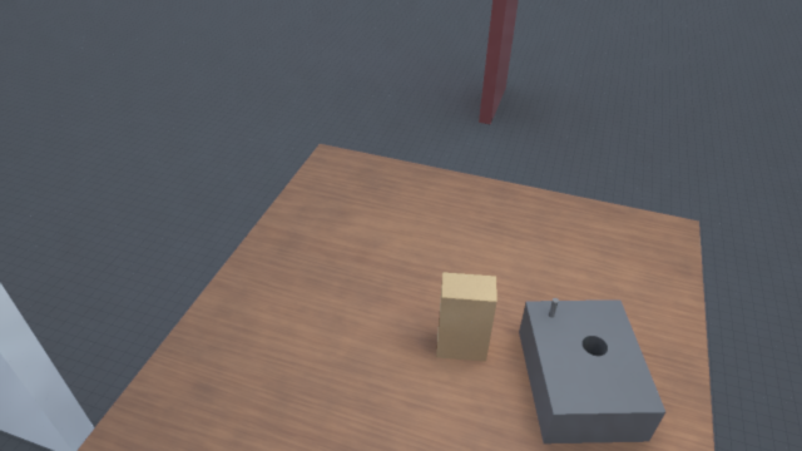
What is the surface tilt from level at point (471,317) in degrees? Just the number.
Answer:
90
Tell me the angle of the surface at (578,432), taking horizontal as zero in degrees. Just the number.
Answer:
90
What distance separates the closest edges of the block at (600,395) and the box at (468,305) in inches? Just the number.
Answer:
2.0
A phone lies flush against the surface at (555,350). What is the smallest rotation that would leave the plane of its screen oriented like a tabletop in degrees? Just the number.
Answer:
0
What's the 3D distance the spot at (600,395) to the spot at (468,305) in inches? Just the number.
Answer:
7.6
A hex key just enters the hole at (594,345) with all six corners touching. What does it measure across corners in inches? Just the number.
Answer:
1.3
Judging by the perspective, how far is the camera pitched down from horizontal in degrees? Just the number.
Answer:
42
